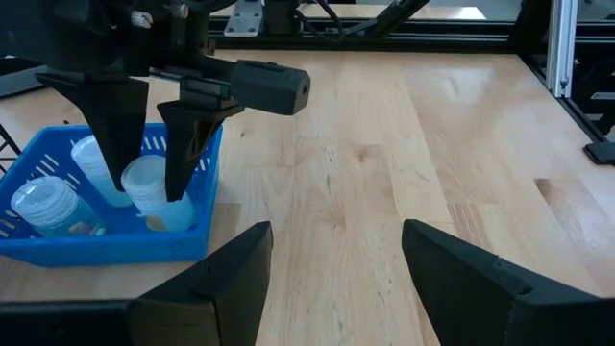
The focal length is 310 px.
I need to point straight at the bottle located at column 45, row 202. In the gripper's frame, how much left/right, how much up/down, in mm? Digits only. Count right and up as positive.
-183, -29
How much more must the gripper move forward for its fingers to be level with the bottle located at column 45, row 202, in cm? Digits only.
8.6
